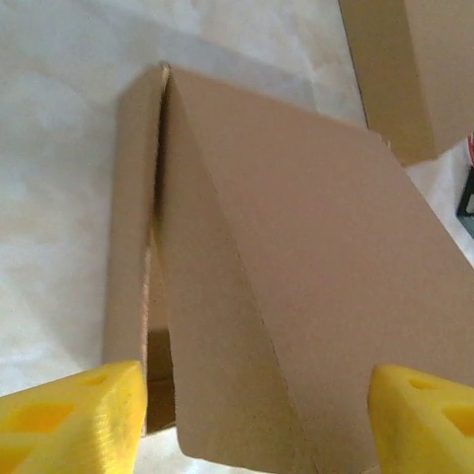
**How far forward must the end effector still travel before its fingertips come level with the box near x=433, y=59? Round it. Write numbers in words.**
Twenty-three centimetres.

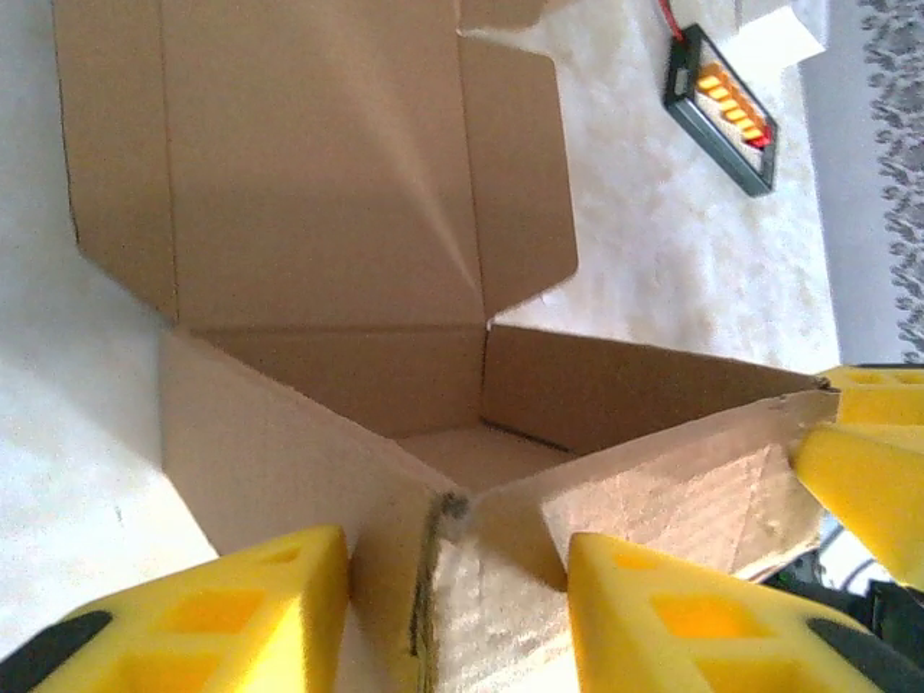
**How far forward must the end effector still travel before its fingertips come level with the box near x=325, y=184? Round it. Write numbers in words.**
Seventeen centimetres.

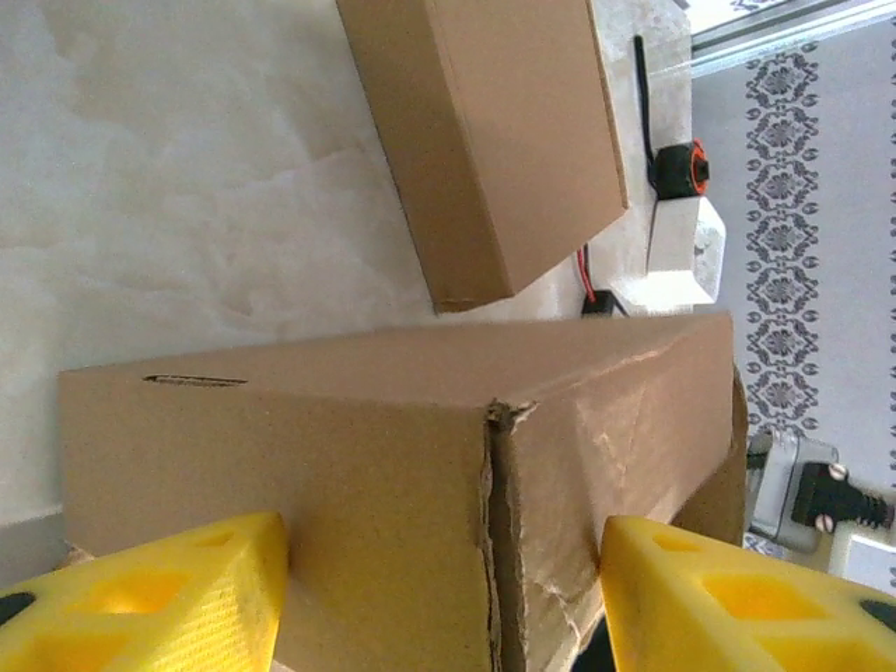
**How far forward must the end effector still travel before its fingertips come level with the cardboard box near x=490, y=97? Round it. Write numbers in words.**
Twenty-one centimetres.

